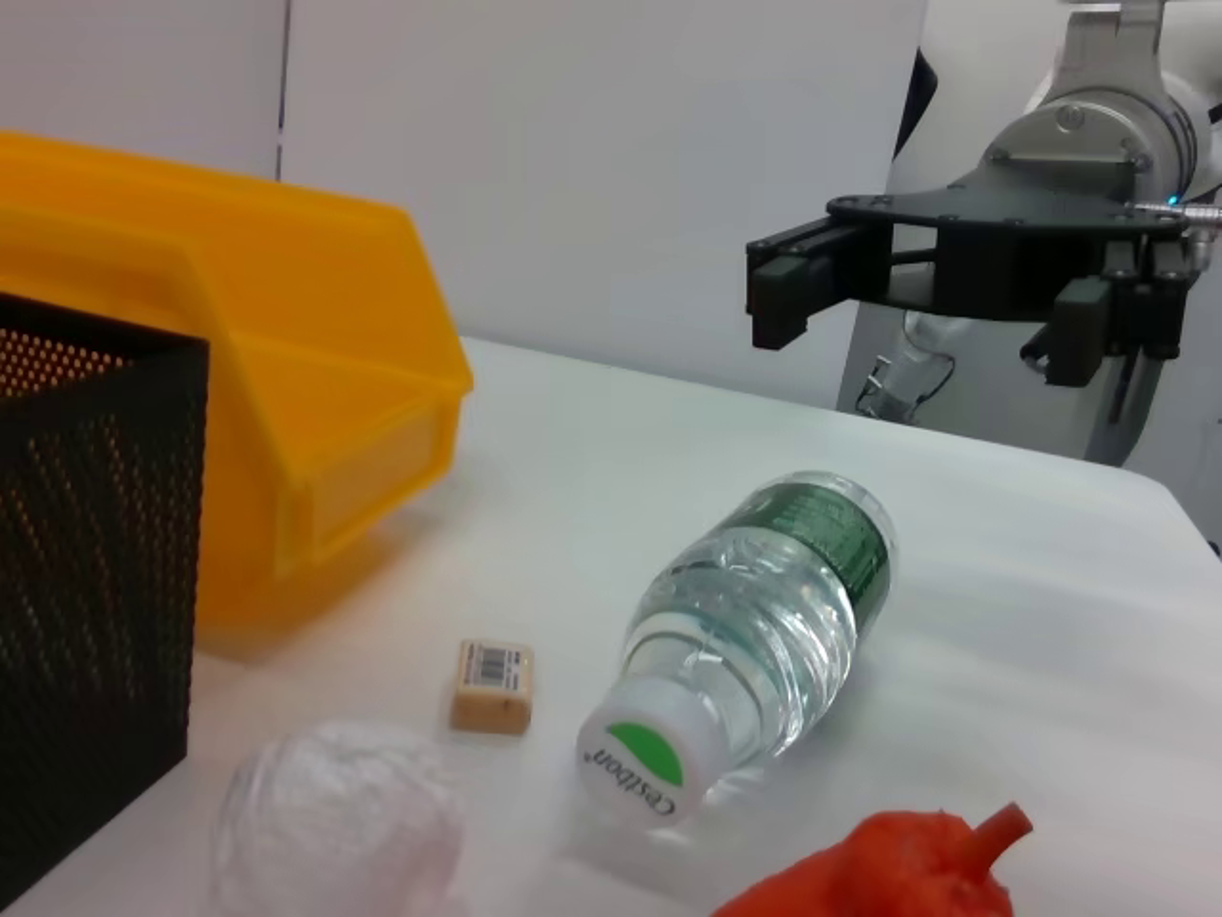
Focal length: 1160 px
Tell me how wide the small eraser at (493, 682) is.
2.1 cm
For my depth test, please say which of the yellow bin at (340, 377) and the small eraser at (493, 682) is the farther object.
the yellow bin
